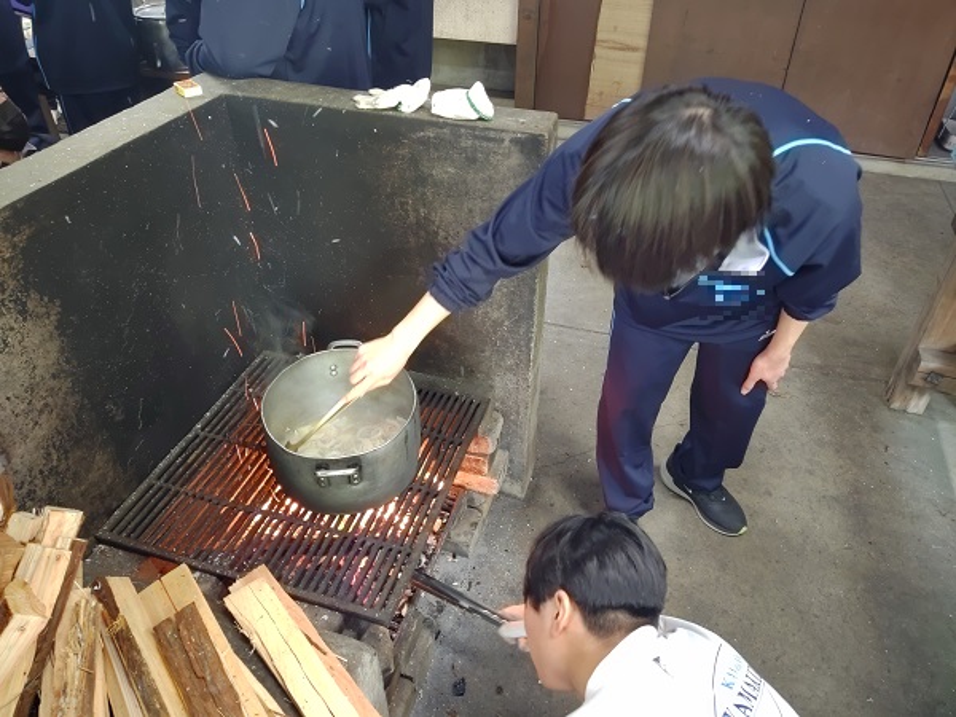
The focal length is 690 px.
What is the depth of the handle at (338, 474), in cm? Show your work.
Edges: (315, 477), (361, 474)
Physical span ≈ 9.0 cm
Span in the image = √((361 - 315)² + (477 - 474)²) = 46 px
Depth = focal length × physical span / span in the image = 690 × 9.0 / 46 = 135.0 cm
